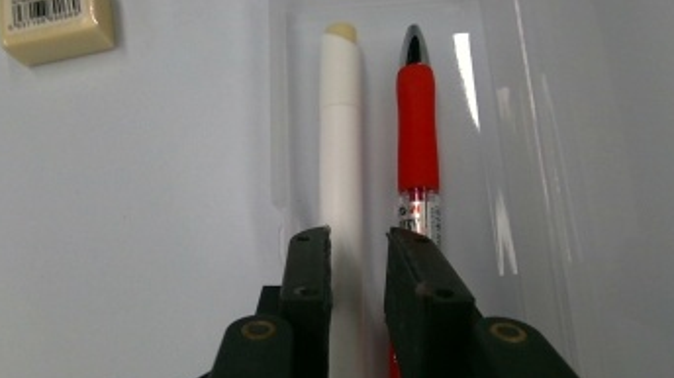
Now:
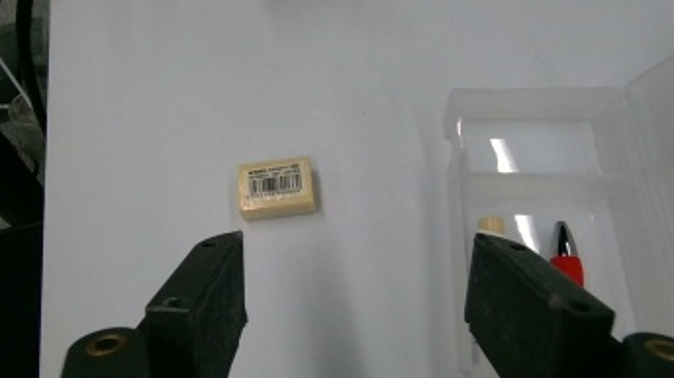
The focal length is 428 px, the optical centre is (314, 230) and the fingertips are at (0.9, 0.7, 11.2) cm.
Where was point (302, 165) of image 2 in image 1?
out of view
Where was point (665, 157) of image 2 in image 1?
out of view
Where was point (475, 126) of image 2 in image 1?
out of view
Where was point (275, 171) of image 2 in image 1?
out of view
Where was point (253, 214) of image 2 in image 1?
[30, 55]
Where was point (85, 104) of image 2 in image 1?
out of view
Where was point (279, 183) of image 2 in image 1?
[51, 6]
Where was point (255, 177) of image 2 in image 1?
[20, 0]
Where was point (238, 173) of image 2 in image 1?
out of view
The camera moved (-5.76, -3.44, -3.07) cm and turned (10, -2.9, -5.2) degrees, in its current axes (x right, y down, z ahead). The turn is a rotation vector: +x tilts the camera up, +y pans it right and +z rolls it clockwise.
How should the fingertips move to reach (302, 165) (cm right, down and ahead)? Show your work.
Same point in image 1: out of view, so can't triangulate
Depth ≈ 18.6 cm
Right of the camera = (x - centre x) × depth / focal length = (302 - 314) × 18.6 / 428 = -0.5 cm
Down from the camera = (y - centre y) × depth / focal length = (165 - 230) × 18.6 / 428 = -2.8 cm
Offset = (right, down, depth) - fingertips = (-0.5, -2.8, 18.6) - (0.9, 0.7, 11.2) = (-1.4, -3.5, 7.4) cm
Is that point where the fingertips would close? no
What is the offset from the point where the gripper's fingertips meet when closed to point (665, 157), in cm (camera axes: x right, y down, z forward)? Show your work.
Same point in image 1: out of view, so can't triangulate
Depth ≈ 17.0 cm
Right of the camera ≈ 14.1 cm
Down from the camera ≈ -2.9 cm
Offset = (right, down, depth) - fingertips = (14.1, -2.9, 17.0) - (0.9, 0.7, 11.2) = (13.2, -3.6, 5.8) cm
Is that point where the fingertips would close? no
